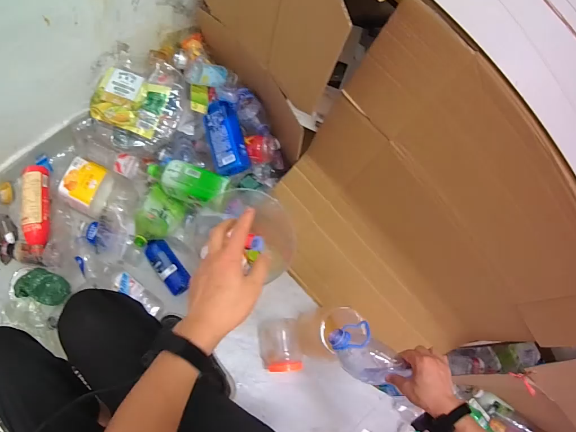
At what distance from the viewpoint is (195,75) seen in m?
0.783

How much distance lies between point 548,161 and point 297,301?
71.4 centimetres

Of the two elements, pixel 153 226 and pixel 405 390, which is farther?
pixel 153 226

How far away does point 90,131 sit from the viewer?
804mm

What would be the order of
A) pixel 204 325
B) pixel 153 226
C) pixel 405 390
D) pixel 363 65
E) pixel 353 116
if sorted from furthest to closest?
pixel 153 226, pixel 353 116, pixel 363 65, pixel 405 390, pixel 204 325

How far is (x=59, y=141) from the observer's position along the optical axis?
2.679 ft

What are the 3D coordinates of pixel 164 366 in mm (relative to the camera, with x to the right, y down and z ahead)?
(-125, 149, 305)

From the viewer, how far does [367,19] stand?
0.626 metres

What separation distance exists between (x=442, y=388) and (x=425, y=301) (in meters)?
0.372

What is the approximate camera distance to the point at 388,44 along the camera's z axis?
0.471 meters

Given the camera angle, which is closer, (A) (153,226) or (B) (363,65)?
(B) (363,65)

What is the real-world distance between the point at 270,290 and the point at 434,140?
594 millimetres

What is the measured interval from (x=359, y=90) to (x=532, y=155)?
32.1 cm

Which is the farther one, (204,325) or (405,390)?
(405,390)

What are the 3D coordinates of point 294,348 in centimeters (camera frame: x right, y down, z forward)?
(1.1, 34.3, 85.3)

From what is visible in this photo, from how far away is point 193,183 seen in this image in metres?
0.778

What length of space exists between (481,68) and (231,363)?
0.835 m

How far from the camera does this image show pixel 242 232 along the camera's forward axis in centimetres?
42.2

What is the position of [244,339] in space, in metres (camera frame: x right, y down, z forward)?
(-0.116, 0.320, 0.857)

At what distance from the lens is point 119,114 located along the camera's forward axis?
0.738m

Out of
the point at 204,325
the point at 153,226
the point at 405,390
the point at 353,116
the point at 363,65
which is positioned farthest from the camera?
the point at 153,226

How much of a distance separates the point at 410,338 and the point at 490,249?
48.3 centimetres

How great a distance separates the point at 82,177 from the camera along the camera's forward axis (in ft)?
2.487
